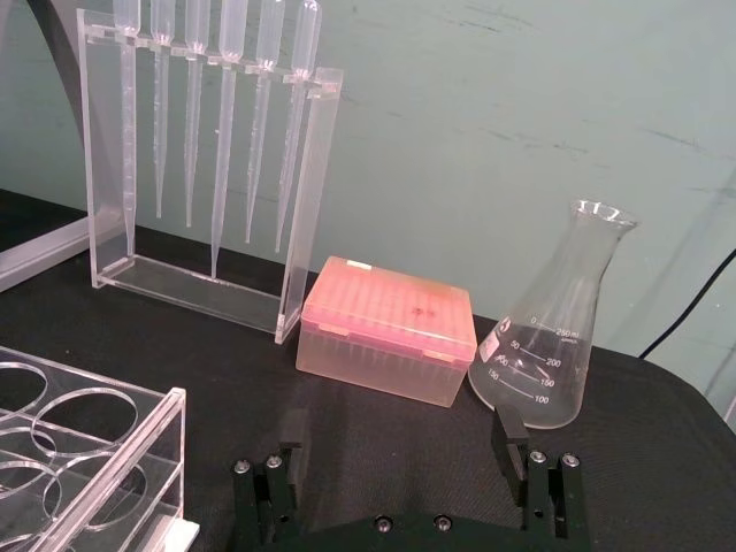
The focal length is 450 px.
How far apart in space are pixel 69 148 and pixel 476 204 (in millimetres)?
690

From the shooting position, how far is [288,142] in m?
0.298

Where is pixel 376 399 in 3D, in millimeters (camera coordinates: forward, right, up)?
(305, 6, -83)

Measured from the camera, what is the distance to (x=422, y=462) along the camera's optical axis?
268 mm

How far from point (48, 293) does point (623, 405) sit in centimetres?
45.2

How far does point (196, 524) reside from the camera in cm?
19.7

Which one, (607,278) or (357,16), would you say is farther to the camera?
(607,278)

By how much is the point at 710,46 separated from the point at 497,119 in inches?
10.46

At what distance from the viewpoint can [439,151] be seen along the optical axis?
0.682 m

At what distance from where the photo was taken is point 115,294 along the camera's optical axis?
343 mm

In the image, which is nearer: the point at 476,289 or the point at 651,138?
the point at 651,138

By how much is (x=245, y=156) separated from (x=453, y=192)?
0.337 m

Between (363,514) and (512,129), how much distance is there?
588 mm

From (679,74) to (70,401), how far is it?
744mm

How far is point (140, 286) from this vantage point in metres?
0.353

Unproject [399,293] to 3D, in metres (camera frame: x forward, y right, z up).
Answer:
(0.334, 0.024, -0.012)

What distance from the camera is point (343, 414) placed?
0.287 m

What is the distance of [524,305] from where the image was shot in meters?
0.312

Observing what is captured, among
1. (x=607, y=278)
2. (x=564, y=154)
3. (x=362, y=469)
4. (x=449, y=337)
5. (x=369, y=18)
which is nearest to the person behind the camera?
(x=362, y=469)

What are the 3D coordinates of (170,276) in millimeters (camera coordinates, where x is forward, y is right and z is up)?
(376, -164, 0)

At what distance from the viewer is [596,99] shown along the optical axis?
24.31 inches

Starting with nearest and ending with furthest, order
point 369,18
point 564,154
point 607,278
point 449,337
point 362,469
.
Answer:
1. point 362,469
2. point 449,337
3. point 369,18
4. point 564,154
5. point 607,278

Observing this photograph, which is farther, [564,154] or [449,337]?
[564,154]
